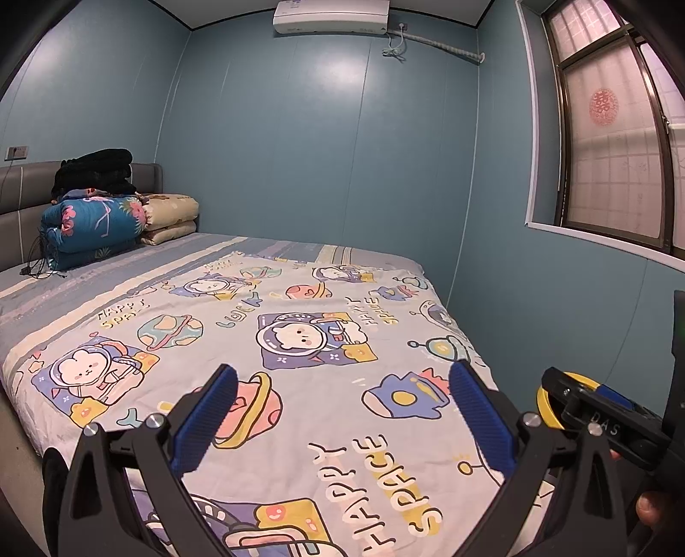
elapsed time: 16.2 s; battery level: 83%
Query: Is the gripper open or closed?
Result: The gripper is open, with a wide gap between its two fingers.
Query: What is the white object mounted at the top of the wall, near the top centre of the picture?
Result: It is an air conditioner.
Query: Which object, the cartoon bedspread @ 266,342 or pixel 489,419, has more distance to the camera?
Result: cartoon bedspread @ 266,342
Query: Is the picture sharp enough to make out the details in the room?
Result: Yes, the picture is mostly clear and the details in the room are easy to make out.
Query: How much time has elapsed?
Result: The elapsed time is 16.2 s.
